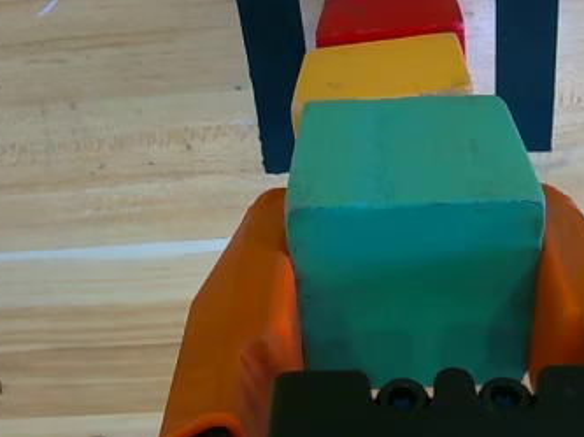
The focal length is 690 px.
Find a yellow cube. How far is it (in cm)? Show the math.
Pixel: (420, 65)
Endpoints: (295, 92), (464, 55)
Size in the image = √((464 − 295)² + (92 − 55)²) = 173 px
Real size ≈ 4.2 cm
Depth = focal length × real size / size in the image = 690 × 4.2 / 173 = 16.8 cm
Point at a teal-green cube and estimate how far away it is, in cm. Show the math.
Pixel: (414, 211)
Endpoints: (289, 245), (543, 236)
Size in the image = √((543 − 289)² + (245 − 236)²) = 254 px
Real size ≈ 4.0 cm
Depth = focal length × real size / size in the image = 690 × 4.0 / 254 = 10.9 cm
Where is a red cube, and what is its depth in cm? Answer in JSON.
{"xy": [379, 16], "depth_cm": 19.5}
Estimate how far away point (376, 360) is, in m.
0.124
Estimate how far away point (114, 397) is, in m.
0.307
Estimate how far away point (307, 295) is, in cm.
11.7
